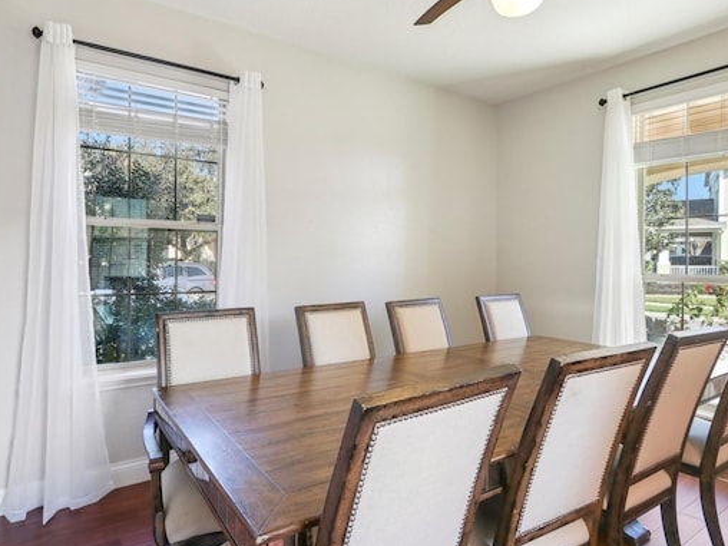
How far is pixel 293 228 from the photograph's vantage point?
2.99 metres

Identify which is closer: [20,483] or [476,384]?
[476,384]

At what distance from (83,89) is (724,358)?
425 cm

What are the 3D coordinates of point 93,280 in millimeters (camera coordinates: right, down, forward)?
(-1493, 38, 2360)

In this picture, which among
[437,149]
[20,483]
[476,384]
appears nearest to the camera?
[476,384]

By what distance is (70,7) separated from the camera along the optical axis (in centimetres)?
218

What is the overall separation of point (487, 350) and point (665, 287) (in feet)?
5.37

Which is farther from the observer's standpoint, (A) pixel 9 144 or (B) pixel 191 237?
(B) pixel 191 237

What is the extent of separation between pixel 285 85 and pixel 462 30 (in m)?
1.19

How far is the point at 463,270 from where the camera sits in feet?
13.0

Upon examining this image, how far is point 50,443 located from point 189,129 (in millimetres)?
1811

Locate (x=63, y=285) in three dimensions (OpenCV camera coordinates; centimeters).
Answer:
(-147, 6, 208)

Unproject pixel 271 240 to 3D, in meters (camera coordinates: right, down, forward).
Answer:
(-0.62, -0.22, 2.89)

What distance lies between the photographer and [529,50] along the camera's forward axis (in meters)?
3.02

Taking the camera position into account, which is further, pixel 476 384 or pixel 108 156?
pixel 108 156

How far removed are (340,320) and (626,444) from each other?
1.38 m

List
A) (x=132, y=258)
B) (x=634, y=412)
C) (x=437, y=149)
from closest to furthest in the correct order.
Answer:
(x=634, y=412) → (x=132, y=258) → (x=437, y=149)

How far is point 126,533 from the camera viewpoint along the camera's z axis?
1977 millimetres

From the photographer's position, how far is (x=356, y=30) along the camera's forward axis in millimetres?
2732

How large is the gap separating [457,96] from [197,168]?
2427 millimetres

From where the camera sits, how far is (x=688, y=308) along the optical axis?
3.10 m

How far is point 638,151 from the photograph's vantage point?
3.23 metres

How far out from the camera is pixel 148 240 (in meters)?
2.51
